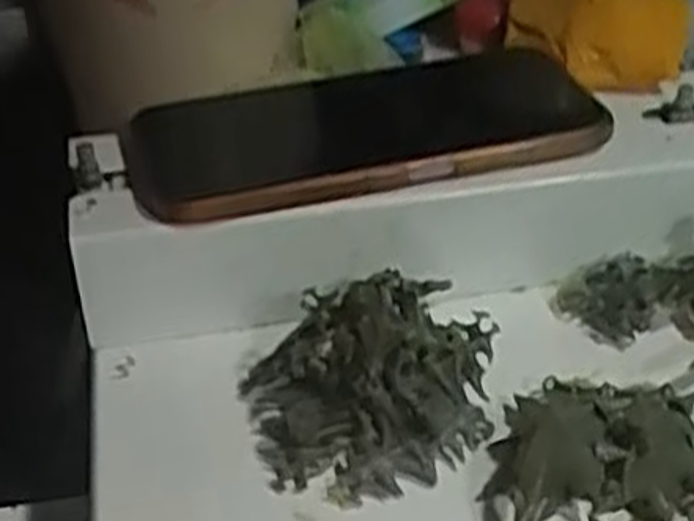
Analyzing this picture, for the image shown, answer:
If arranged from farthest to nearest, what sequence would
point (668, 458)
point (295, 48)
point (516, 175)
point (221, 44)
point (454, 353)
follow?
point (221, 44)
point (295, 48)
point (516, 175)
point (454, 353)
point (668, 458)

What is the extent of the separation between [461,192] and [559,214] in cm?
3.7

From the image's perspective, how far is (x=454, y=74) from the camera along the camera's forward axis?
480mm

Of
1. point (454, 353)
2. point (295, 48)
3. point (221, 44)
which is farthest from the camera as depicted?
point (221, 44)

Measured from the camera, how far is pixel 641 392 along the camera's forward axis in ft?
1.141

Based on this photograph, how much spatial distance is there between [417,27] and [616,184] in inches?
5.59

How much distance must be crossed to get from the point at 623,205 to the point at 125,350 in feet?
0.592

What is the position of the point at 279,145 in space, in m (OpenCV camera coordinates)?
(-0.029, -0.049, 0.476)

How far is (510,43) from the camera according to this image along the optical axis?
448 millimetres

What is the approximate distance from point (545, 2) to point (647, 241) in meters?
0.112

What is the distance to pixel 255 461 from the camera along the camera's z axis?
0.332 m

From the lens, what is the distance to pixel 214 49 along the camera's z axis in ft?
1.768

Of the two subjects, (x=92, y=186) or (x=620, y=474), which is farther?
(x=92, y=186)

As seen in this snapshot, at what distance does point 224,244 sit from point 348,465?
8.7 centimetres

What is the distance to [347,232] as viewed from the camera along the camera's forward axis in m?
0.377

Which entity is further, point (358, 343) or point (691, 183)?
point (691, 183)

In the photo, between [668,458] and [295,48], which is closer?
[668,458]

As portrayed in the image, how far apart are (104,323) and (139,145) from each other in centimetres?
10.5

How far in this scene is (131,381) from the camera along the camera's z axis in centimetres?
37.7

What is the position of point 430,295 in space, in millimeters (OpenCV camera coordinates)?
(29, 12, 382)

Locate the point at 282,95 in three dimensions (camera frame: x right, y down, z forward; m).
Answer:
(-0.025, -0.064, 0.435)

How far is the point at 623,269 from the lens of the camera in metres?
0.382

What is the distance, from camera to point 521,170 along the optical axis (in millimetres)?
389
